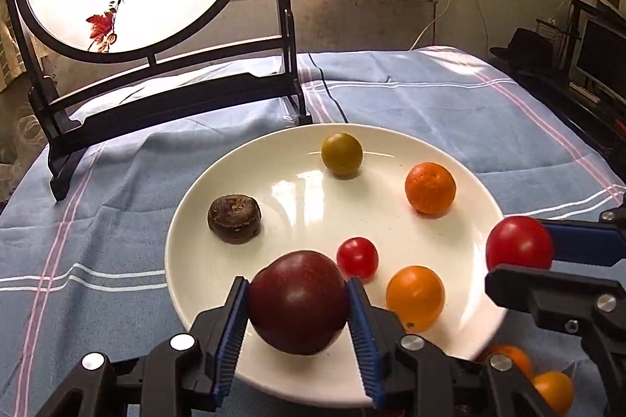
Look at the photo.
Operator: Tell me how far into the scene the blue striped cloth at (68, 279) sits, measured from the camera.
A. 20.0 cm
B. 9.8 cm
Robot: A. 20.0 cm
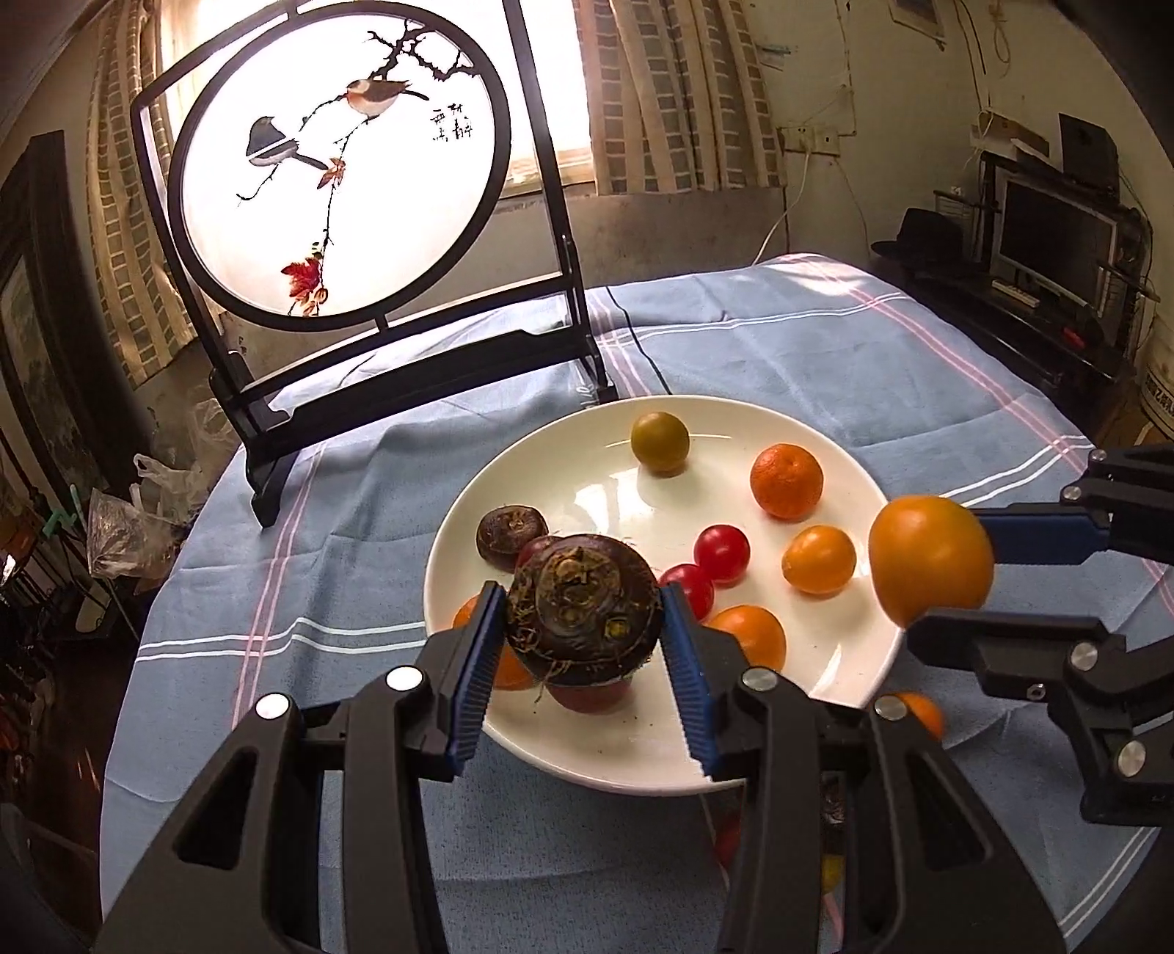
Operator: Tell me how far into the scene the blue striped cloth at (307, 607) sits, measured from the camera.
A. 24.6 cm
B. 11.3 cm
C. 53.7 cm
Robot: A. 24.6 cm
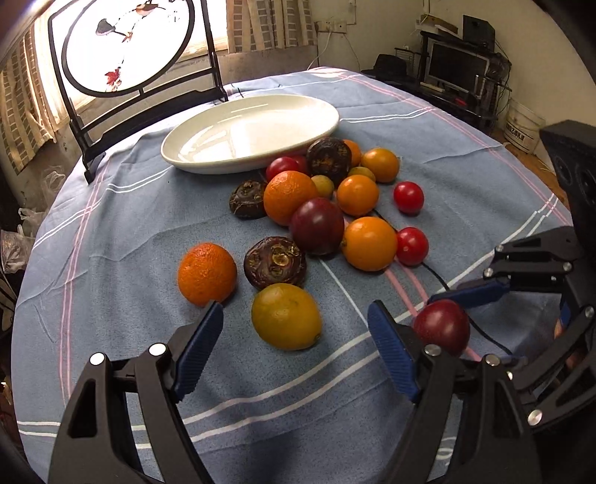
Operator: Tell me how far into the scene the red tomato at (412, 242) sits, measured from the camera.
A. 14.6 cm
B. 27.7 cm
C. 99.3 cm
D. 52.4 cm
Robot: A. 14.6 cm
